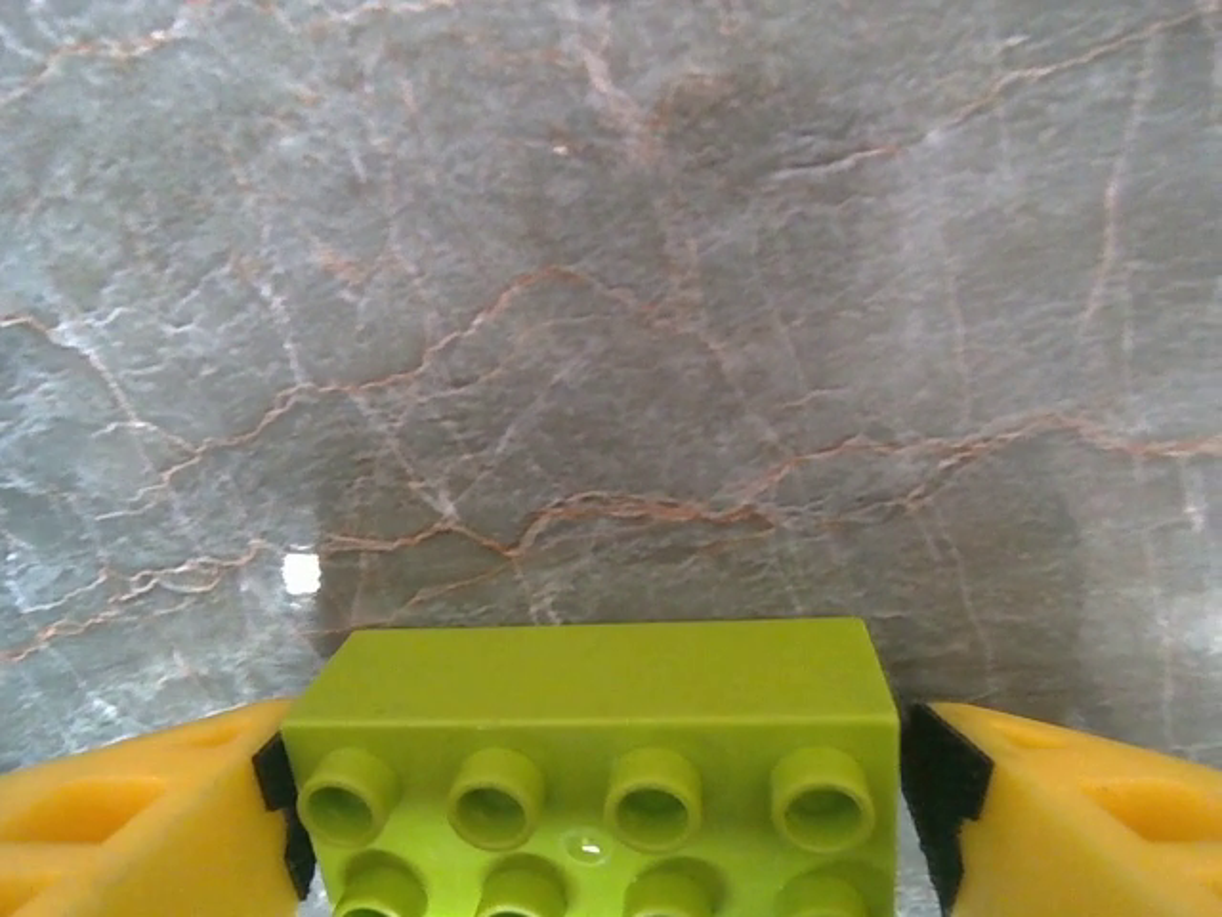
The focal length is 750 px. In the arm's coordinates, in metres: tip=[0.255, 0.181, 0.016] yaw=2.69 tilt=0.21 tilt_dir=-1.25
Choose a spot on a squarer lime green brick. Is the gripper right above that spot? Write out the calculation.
Squarer lime green brick: at (604, 768)
Going straight down, the gripper lands at: (621, 733)
Gap right in the picture ≈ 0.001 m
Gap up in the picture ≈ 0.008 m (measured in the arm's xy plane; from this camera angle, the point appears below the landing spot)
Picture right, in the arm's axes = (cos(yaw), sin(yaw)) = (cos(2.69), sin(2.69)) = (-0.900, 0.436)
Picture up, in the arm's axes = (-sin(yaw), cos(yaw)) = (-0.436, -0.900)
Move = gap right * picture right + gap up * picture up = 0.001 * (-0.900, 0.436) + 0.008 * (-0.436, -0.900) = (-0.004, -0.007) m
Goal = tip + move = (0.255, 0.181) + (-0.004, -0.007) = (0.251, 0.174) m
Length of the move = sqrt((-0.004)^2 + (-0.007)^2) = 0.008 m
Lined up (within 0.02 m)? 0.008 < 0.02, so yes
